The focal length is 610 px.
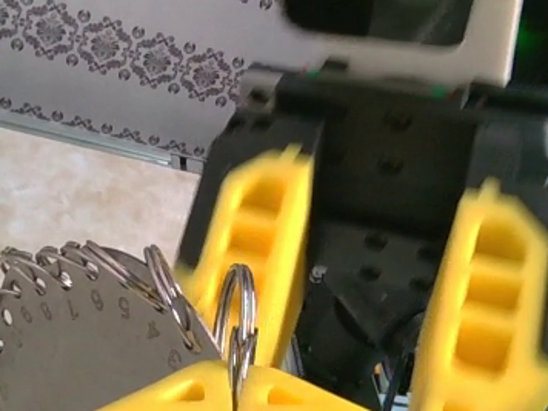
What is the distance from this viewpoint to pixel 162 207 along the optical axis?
2.004ft

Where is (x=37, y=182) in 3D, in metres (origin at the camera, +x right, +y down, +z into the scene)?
(-0.225, -0.022, 0.561)

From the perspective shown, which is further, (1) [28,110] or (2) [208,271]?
(1) [28,110]

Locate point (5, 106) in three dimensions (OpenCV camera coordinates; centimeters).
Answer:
(-31.3, -11.4, 67.9)

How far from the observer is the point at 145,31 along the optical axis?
644mm

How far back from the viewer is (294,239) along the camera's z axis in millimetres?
144

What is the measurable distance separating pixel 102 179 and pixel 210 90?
0.180m

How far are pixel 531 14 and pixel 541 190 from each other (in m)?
0.125

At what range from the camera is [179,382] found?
0.277ft

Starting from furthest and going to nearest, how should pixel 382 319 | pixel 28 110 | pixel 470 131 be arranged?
pixel 28 110 > pixel 382 319 > pixel 470 131

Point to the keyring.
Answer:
(160, 276)

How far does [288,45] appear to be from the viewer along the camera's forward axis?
684mm

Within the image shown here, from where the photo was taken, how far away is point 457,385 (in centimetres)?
12.5

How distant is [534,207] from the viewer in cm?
13.9

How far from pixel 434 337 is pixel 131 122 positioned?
63.9 centimetres

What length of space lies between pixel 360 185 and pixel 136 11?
1.718 ft

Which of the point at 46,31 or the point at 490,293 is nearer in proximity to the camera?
the point at 490,293

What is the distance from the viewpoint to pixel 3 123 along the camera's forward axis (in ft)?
2.083
